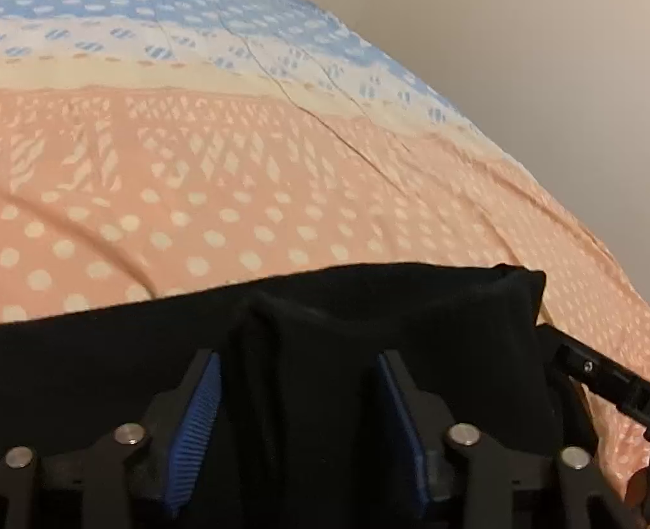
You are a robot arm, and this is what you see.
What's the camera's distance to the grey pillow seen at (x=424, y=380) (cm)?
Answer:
not in view
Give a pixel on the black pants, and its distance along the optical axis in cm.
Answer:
(x=53, y=399), 8.8 centimeters
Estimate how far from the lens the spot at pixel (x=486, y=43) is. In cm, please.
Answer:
around 130.5 centimeters
